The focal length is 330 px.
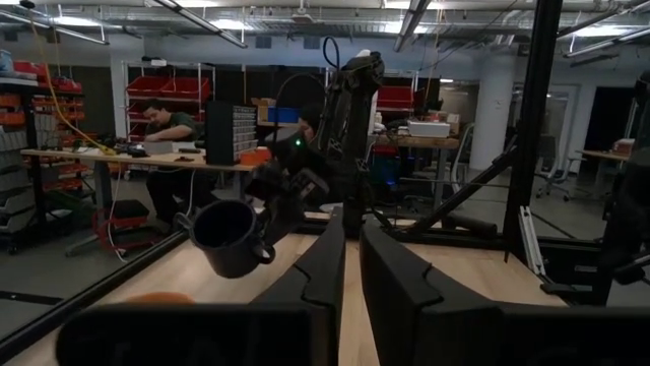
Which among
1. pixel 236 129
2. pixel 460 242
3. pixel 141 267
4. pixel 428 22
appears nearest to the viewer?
pixel 141 267

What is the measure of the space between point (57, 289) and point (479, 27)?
5.460 metres

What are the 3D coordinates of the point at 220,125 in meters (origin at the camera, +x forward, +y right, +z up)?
(2.229, -0.721, 0.410)

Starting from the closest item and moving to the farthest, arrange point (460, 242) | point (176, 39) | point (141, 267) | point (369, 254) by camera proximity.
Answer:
point (369, 254) < point (141, 267) < point (460, 242) < point (176, 39)

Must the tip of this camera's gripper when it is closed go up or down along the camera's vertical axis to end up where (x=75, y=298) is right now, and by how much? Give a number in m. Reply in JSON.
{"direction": "down", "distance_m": 0.140}

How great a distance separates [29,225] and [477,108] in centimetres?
560.0

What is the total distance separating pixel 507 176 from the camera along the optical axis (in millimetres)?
783

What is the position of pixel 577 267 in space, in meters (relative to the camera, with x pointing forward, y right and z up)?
(0.741, 0.570, -0.186)

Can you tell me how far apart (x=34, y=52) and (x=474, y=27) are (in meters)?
6.300

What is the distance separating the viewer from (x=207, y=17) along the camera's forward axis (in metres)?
4.907

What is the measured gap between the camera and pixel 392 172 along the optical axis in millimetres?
3339

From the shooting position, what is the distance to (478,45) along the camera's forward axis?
4.977 m

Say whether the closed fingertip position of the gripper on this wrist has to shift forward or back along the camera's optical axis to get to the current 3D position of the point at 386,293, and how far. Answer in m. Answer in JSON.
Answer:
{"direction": "back", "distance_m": 0.032}

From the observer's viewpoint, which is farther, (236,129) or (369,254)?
(236,129)

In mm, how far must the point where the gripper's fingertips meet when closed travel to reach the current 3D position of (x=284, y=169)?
494

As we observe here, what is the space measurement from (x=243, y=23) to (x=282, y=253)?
512.0cm

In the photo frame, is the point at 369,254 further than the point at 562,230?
No

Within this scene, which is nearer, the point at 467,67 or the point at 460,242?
the point at 460,242

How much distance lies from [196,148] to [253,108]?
60.3 centimetres

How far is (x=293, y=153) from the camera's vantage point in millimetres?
588

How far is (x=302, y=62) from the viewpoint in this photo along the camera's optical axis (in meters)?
5.235

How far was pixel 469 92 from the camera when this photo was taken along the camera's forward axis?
510.7 centimetres

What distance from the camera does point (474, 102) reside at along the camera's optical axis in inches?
201.52

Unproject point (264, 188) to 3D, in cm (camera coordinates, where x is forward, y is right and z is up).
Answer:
(56.3, -10.7, -0.4)

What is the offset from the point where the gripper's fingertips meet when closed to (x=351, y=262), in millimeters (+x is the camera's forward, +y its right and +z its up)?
(548, 39, -134)

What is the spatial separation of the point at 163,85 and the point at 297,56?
2097 millimetres

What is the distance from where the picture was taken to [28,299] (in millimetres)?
2001
